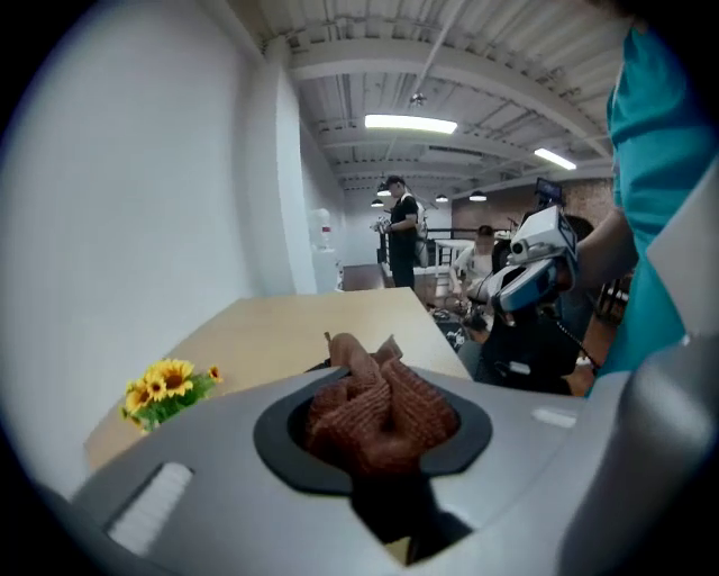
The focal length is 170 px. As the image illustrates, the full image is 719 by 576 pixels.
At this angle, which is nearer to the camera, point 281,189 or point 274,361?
point 274,361

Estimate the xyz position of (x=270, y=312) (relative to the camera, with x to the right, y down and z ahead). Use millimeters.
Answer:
(-406, 120, 684)

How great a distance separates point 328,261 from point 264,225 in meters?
0.78

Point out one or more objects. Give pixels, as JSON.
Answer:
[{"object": "cloth", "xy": [382, 411]}]

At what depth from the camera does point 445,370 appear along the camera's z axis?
0.34 metres

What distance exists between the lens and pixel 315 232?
1699 millimetres

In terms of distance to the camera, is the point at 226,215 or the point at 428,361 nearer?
the point at 428,361

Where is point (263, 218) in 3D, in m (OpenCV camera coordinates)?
(-0.669, -0.442, 1.004)

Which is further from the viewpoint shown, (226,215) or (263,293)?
(263,293)

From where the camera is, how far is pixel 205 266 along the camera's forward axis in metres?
0.64

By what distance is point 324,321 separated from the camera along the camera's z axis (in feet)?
1.97

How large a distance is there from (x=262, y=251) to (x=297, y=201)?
0.50 meters

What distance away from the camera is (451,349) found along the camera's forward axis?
405 millimetres

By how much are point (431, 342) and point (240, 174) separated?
4.581 feet

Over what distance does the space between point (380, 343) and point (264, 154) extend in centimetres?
130.6

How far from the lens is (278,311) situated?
69.0cm

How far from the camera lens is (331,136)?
235.3cm

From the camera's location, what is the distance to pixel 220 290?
74.6 cm
